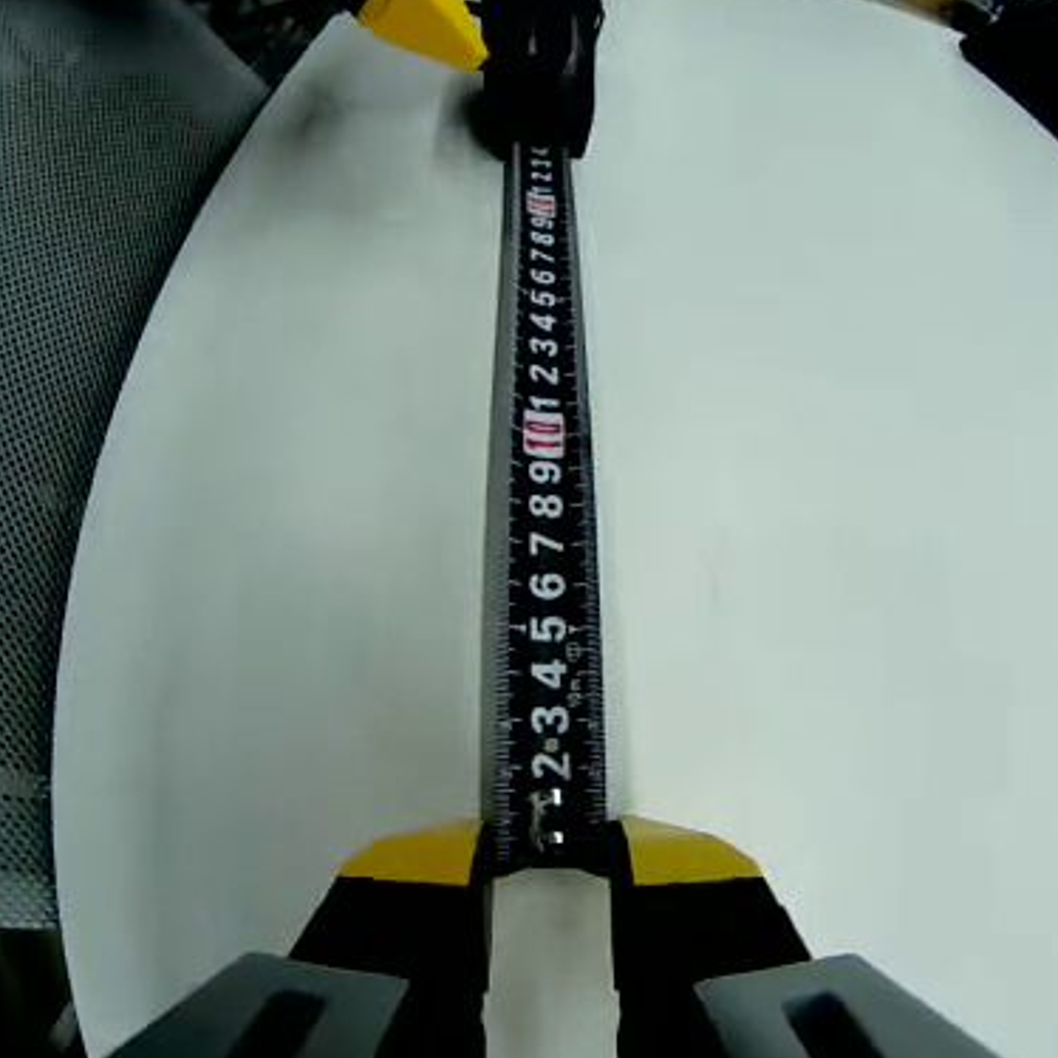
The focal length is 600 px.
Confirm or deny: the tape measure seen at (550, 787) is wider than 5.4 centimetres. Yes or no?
no
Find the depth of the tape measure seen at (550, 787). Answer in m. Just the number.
0.118
